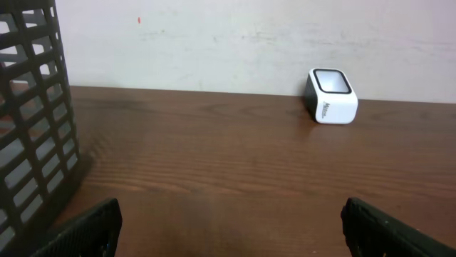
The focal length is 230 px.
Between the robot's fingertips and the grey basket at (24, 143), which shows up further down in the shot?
In the shot, the robot's fingertips appear further down.
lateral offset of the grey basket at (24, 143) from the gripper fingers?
Just about 17.5 cm to the left.
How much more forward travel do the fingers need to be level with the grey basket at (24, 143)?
9.9 cm.
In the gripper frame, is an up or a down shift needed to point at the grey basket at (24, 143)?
The gripper should go down.
